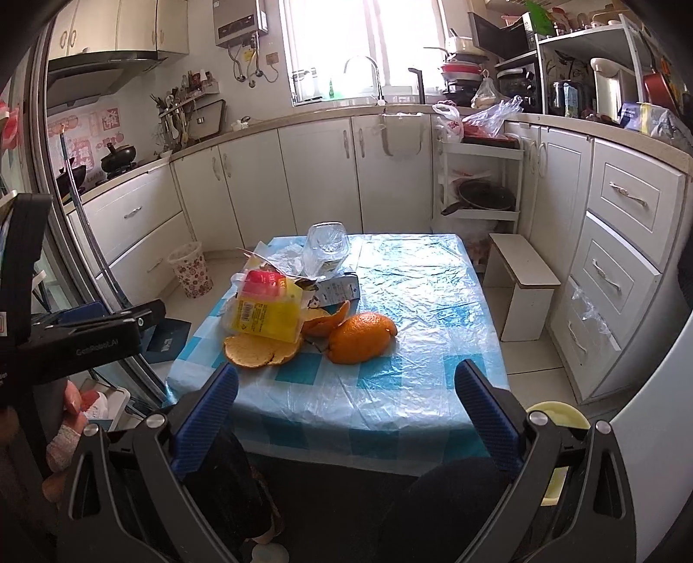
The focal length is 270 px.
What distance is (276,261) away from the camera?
600 mm

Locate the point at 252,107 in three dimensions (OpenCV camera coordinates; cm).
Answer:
(-65.7, -128.9, 146.2)

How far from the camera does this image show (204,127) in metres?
1.443

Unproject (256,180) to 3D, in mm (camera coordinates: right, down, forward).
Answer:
(-481, -589, 1287)

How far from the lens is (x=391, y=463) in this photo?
0.274 metres

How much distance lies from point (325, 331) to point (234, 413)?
171 millimetres

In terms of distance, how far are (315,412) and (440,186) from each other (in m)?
1.144

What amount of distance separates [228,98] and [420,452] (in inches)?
85.59

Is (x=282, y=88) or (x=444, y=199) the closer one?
(x=444, y=199)

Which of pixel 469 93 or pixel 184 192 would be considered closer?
pixel 469 93

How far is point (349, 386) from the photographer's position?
316 mm

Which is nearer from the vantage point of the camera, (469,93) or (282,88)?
(469,93)

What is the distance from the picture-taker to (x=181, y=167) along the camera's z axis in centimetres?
125.0

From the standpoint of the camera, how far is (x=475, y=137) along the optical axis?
2.732 ft

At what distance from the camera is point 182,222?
1.422 metres

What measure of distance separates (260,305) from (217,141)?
127.2 centimetres

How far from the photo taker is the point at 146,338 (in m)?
0.943
